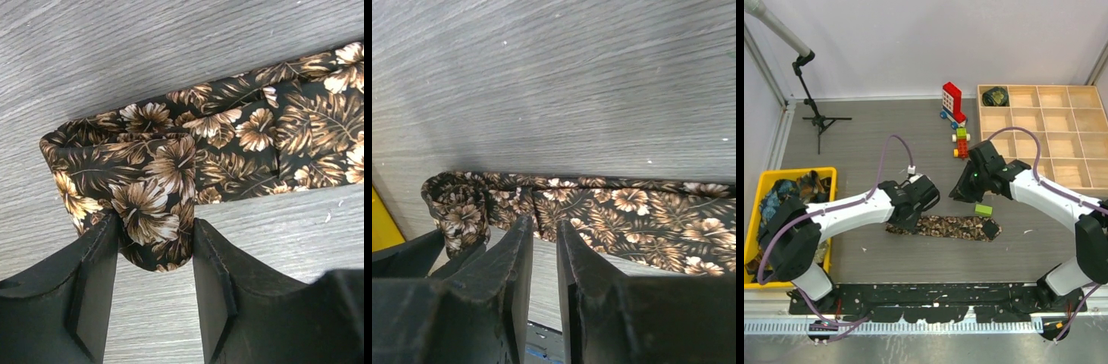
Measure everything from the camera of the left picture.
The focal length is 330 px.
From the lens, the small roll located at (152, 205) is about thirteen centimetres away.
